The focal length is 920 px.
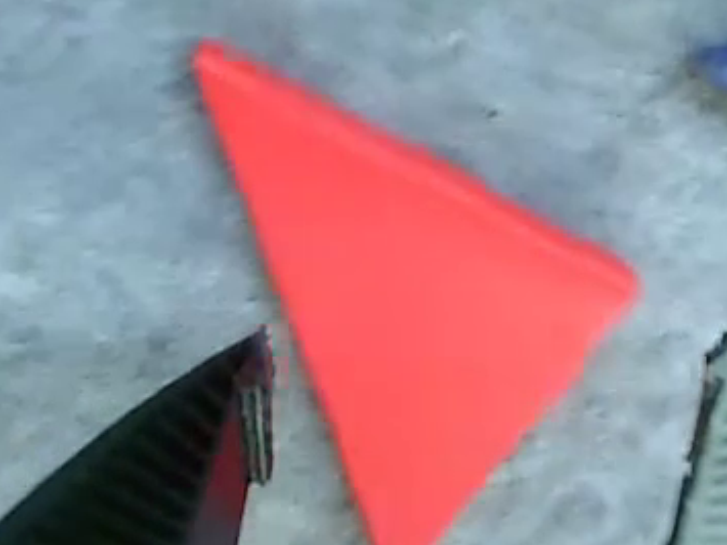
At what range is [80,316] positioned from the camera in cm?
14.0

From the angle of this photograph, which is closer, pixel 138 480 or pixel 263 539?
pixel 138 480

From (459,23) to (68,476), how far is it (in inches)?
2.88

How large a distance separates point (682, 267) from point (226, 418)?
2.81 inches

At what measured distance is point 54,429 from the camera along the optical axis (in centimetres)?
15.0

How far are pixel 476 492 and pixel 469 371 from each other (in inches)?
1.11

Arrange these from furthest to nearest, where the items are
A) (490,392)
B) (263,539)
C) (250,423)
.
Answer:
(263,539)
(490,392)
(250,423)

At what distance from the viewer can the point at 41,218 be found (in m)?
0.13

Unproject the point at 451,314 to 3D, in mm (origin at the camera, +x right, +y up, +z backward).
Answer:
(13, -6, -135)

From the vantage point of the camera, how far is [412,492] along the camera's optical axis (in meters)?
0.15

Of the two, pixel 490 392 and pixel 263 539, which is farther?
pixel 263 539

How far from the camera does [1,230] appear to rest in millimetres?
133

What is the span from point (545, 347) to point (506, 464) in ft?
0.09

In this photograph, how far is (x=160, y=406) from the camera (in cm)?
11.0

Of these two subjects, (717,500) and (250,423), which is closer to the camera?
(717,500)

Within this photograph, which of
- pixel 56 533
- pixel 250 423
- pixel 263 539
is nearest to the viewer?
pixel 56 533

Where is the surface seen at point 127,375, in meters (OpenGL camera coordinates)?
(-0.037, -0.016, -0.145)

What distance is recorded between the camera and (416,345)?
13.8cm

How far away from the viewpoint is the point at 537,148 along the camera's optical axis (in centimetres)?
12.9

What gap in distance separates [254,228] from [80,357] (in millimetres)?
36

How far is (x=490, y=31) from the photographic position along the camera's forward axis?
0.12m

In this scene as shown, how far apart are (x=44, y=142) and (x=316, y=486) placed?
0.235ft

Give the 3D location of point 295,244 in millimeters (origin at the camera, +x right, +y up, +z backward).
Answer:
(-10, 4, -131)
